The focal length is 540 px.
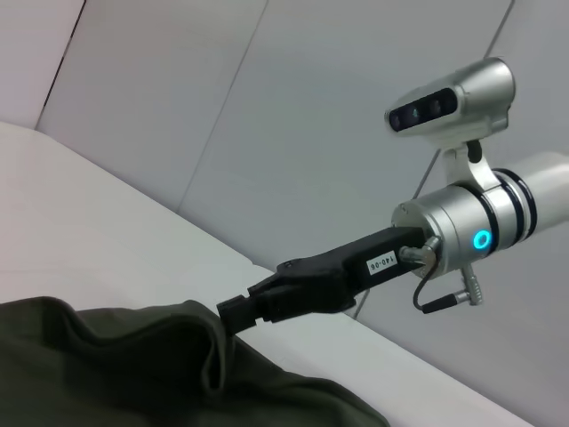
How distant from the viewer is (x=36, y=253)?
54.2 centimetres

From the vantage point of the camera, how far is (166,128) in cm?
102.4

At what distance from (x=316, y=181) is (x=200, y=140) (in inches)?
9.54

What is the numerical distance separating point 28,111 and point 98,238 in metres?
0.591

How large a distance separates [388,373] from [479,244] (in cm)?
31.5

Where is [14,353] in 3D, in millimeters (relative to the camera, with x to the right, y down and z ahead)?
(-177, 92, 367)

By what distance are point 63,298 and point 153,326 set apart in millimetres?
124

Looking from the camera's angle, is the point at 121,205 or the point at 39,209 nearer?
the point at 39,209

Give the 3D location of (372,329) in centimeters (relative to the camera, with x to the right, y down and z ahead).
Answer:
(14.5, 17.5, 84.3)

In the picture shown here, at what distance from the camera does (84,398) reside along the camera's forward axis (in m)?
0.359

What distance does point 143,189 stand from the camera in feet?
3.413

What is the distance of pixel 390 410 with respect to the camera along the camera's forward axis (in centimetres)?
56.2

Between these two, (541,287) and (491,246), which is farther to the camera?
(541,287)

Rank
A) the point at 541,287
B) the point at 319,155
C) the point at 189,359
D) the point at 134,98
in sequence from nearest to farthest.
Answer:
the point at 189,359
the point at 541,287
the point at 319,155
the point at 134,98

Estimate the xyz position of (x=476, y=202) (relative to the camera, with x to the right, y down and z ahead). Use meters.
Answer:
(0.150, -0.011, 0.411)

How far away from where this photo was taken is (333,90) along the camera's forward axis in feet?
2.925

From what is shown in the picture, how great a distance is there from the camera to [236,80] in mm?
968

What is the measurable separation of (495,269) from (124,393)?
581 millimetres

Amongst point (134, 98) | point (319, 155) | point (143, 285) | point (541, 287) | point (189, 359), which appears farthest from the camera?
point (134, 98)

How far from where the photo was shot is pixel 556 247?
0.751 meters

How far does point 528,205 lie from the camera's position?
0.416 m

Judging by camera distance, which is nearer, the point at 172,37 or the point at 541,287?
the point at 541,287

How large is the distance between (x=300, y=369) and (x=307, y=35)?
587 millimetres
